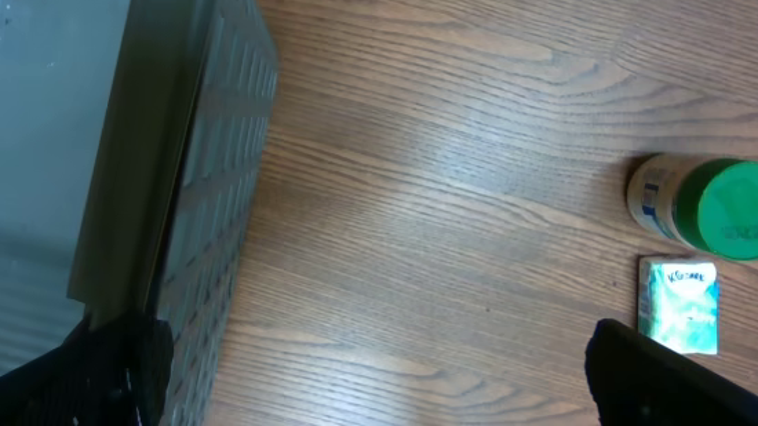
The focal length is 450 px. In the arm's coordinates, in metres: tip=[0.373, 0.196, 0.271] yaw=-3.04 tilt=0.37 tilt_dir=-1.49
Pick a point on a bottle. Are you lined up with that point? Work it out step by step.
Bottle: at (717, 203)
Spot straight below the gripper: (370, 190)
Error right in the image ~ 0.223 m
Error up in the image ~ 0.002 m
Image right, in the arm's axes = (cos(yaw), sin(yaw)) = (cos(-3.04), sin(-3.04)) = (-0.995, -0.101)
Image up, in the arm's axes = (-sin(yaw), cos(yaw)) = (0.101, -0.995)
Move = error right * image right + error up * image up = 0.223 * (-0.995, -0.101) + 0.002 * (0.101, -0.995) = (-0.222, -0.025) m
New position = tip + move = (0.373, 0.196) + (-0.222, -0.025) = (0.151, 0.171) m
Distance to move = sqrt((-0.222)**2 + (-0.025)**2) = 0.223 m
Lined up (within 0.02 m)? 0.223 >= 0.02, so no
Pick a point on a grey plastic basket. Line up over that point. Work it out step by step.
Grey plastic basket: at (73, 166)
Spot straight below the gripper: (370, 190)
Error right in the image ~ -0.240 m
Error up in the image ~ 0.019 m
Image right, in the arm's axes = (cos(yaw), sin(yaw)) = (cos(-3.04), sin(-3.04)) = (-0.995, -0.101)
Image up, in the arm's axes = (-sin(yaw), cos(yaw)) = (0.101, -0.995)
Move = error right * image right + error up * image up = -0.240 * (-0.995, -0.101) + 0.019 * (0.101, -0.995) = (0.241, 0.005) m
New position = tip + move = (0.373, 0.196) + (0.241, 0.005) = (0.614, 0.201) m
Distance to move = sqrt(0.241**2 + 0.005**2) = 0.241 m
Lined up before the move (within 0.02 m)? 0.241 >= 0.02, so no
